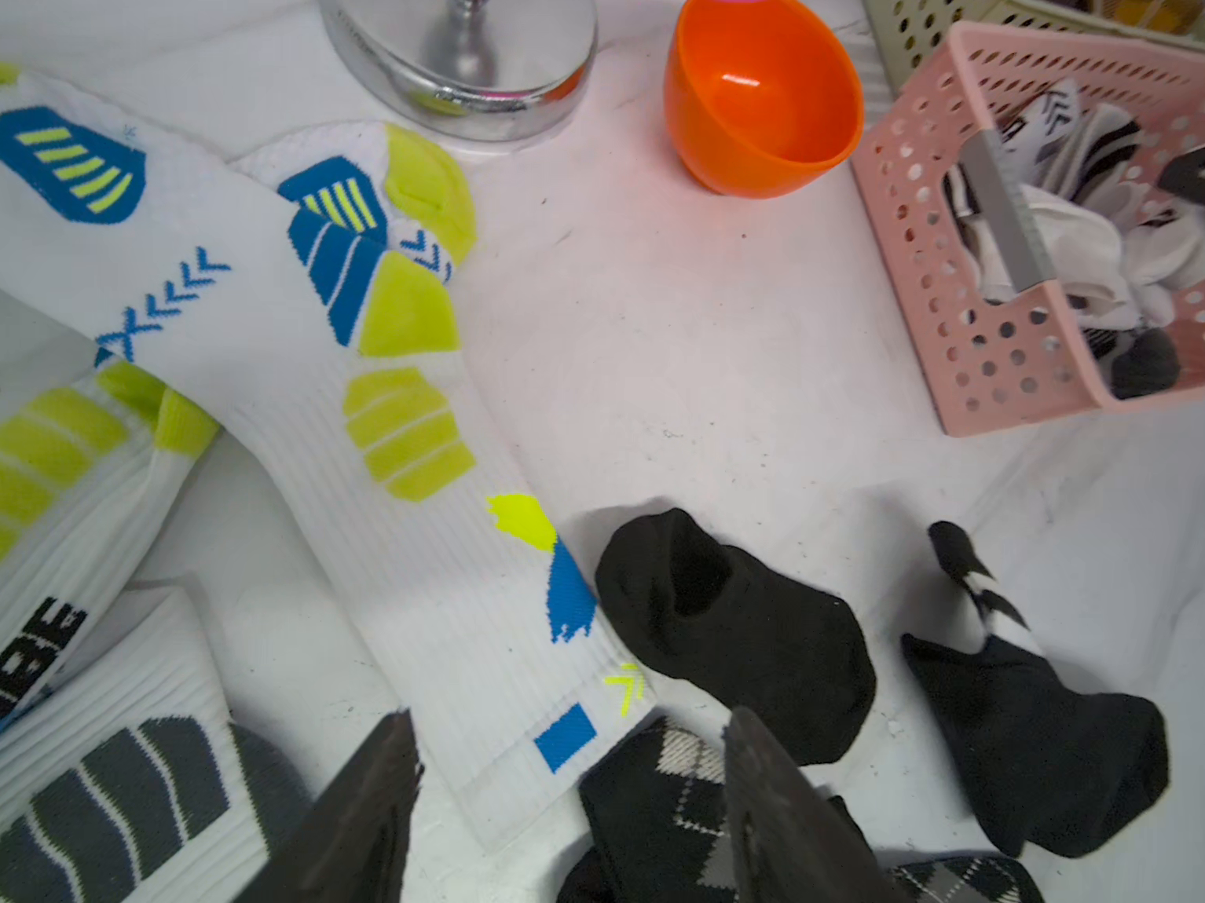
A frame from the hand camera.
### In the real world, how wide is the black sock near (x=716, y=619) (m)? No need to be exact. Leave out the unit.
0.06

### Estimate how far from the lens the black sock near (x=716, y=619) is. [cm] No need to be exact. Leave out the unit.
22

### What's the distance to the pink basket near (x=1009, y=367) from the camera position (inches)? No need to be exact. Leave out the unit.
11

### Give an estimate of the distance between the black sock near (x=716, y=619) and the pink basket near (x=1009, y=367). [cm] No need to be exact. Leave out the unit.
21

